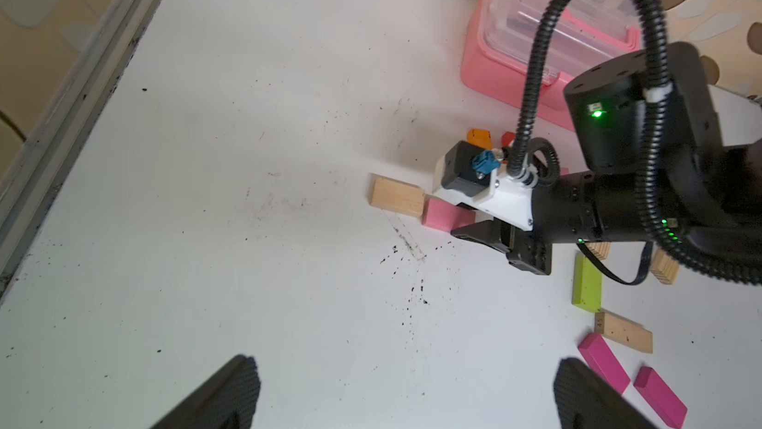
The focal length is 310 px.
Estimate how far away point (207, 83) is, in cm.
33.9
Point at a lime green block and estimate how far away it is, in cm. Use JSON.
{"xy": [589, 277], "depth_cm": 38.7}
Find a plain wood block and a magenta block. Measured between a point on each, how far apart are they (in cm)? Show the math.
Plain wood block: at (398, 196), depth ≈ 34.5 cm
Magenta block: at (657, 393), depth ≈ 36.0 cm
Gap across the image ≈ 37.0 cm
Depth gap = 36.0 - 34.5 = 1.5 cm
Total distance = √(gap across the image² + depth gap²) = √(37.0² + 1.5²) = 37.0 cm
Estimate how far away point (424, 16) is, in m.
0.466
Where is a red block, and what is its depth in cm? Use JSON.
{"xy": [444, 216], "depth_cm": 35.4}
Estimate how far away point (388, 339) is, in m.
0.307
